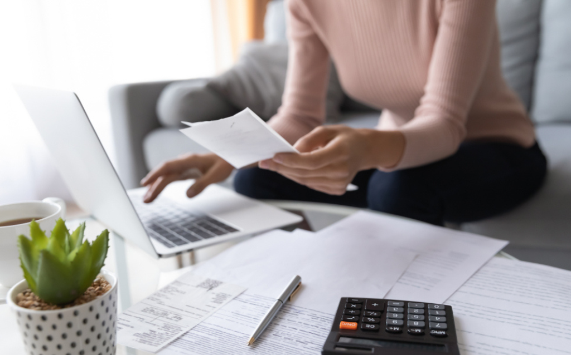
Query: how far away is the grey sofa cushion located at <266, 80> from the camera in this shot
Give it in cm.
Result: approx. 188.4 cm
Query: Hey, which is nearer the camera, the black trousers located at <426, 185> or the printed document located at <312, 266>?
Result: the printed document
